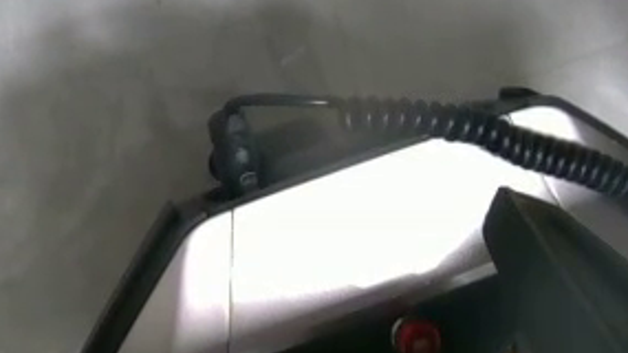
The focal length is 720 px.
The vector from the surface at x=386, y=321 to the surface at x=84, y=182 has a length of 30 centimeters.
The camera is separated from the surface at x=591, y=67 by 76 centimeters.
The surface at x=554, y=84 has a depth from the camera of 75 centimeters.
The Euclidean distance from the surface at x=221, y=131 to the surface at x=591, y=67 measures 44 centimeters.
Of the surface at x=316, y=287 and the surface at x=84, y=182, the shallower in depth is the surface at x=316, y=287.
From the surface at x=316, y=287 to the surface at x=554, y=84 it is 40 centimeters.
